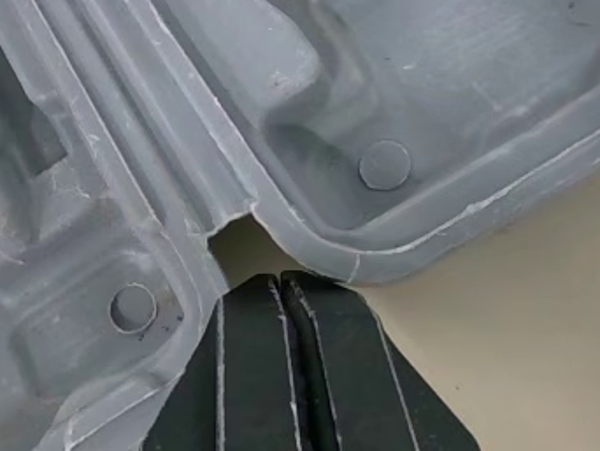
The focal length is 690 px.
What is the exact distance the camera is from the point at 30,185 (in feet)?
0.364

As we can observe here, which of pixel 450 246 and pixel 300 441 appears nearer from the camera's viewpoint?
pixel 300 441

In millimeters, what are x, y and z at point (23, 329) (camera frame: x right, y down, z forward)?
(-47, 17, 111)

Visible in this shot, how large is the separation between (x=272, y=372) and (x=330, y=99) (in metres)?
0.053

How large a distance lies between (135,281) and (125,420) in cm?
2.8

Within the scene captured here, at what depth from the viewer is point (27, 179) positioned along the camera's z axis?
4.39 inches

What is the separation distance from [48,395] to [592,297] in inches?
3.33

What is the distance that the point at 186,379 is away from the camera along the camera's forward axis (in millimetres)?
68

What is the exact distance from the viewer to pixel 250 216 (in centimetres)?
9.7

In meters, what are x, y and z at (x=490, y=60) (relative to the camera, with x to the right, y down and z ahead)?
(0.029, -0.025, 0.110)

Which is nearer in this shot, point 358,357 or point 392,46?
point 358,357

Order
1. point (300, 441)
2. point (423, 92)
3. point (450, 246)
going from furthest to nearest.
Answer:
1. point (423, 92)
2. point (450, 246)
3. point (300, 441)

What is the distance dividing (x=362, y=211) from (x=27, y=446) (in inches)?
2.56

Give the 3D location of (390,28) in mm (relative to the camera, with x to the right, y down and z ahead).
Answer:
(14, -31, 114)

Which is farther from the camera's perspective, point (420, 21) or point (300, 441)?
point (420, 21)

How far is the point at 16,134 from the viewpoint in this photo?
115mm

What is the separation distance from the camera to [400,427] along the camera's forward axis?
64mm

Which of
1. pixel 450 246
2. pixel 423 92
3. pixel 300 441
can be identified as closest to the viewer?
pixel 300 441

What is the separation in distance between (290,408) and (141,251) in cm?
5.4

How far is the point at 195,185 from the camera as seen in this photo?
0.315ft

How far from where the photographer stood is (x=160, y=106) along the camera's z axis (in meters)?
0.100

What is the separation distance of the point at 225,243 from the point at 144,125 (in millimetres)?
21

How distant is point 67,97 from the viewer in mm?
104
